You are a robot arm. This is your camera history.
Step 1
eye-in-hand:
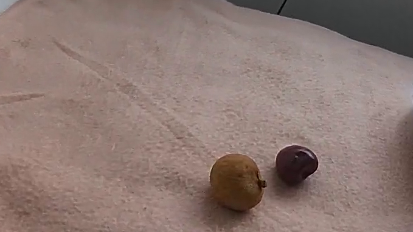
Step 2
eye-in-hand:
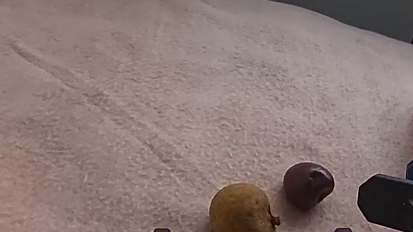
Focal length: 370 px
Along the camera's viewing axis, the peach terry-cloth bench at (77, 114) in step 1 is 0.213 m out.
